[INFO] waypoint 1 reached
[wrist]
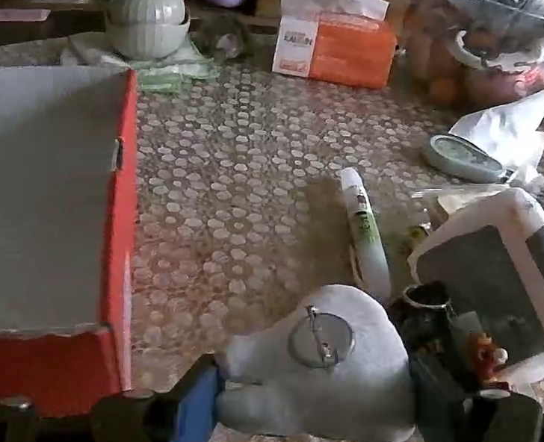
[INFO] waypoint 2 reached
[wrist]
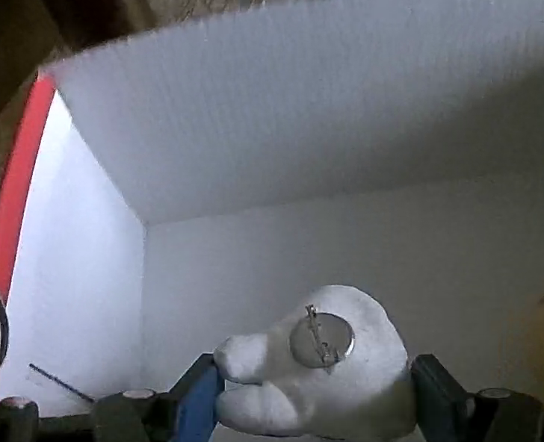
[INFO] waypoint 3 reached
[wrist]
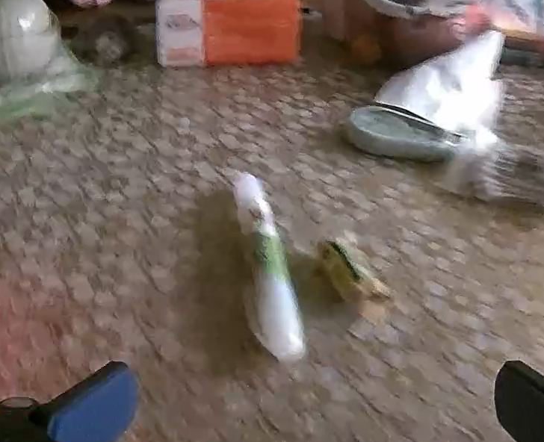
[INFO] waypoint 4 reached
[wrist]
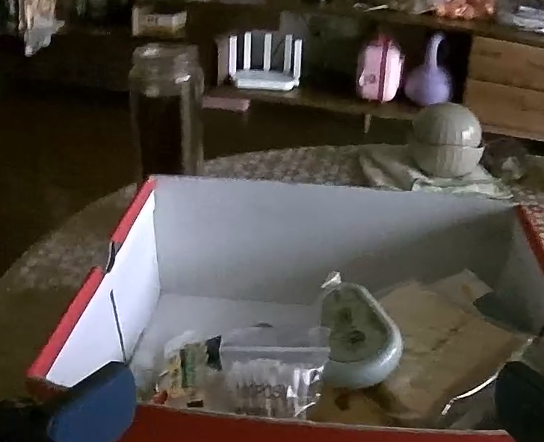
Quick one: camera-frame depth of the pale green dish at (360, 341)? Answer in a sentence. It's roughly 30.2 cm from the lens.
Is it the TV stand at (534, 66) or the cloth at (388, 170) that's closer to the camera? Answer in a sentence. The closer one is the cloth.
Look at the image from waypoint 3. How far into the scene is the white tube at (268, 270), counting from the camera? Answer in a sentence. I'd estimate 28.7 cm.
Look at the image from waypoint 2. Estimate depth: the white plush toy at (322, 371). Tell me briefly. About 14.3 cm.
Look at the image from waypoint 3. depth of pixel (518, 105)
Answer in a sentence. I'd say 48.0 cm.
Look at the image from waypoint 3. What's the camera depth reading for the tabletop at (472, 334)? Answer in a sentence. It's roughly 27.6 cm from the lens.
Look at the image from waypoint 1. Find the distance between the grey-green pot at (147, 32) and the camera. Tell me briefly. Approximately 54.3 cm.
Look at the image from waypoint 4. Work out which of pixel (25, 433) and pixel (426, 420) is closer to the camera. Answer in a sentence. It looks like pixel (25, 433) is nearer.
